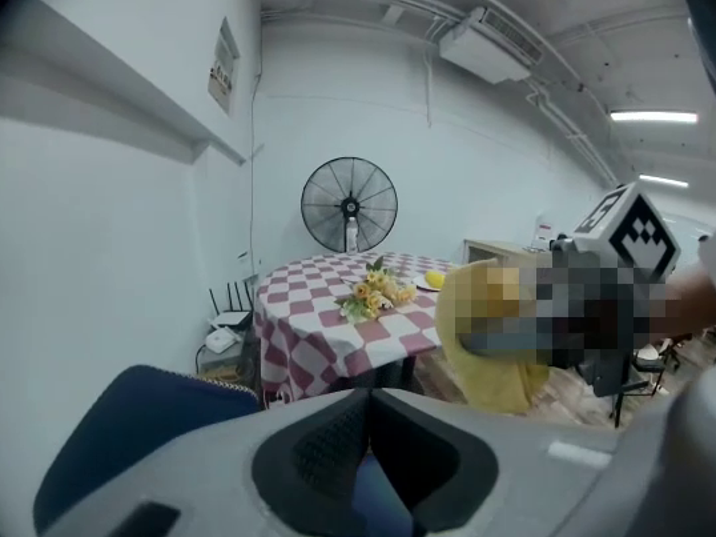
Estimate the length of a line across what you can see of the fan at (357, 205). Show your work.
Actual size ≈ 81.5 cm
Edge pixels: (301, 205), (397, 205)
Size in pixels = 397 − 301 = 96 px
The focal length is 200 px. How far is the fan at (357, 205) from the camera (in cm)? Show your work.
Distance = focal length × actual size ÷ size in pixels = 200 × 81.5 ÷ 96 = 169.8 cm
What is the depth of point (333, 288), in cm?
69.8
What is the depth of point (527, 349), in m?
0.128
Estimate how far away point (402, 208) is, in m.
2.136
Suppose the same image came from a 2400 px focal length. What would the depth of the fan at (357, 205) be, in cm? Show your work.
Distance = focal length × actual size ÷ size in pixels = 2400 × 81.5 ÷ 96 = 2037.5 cm
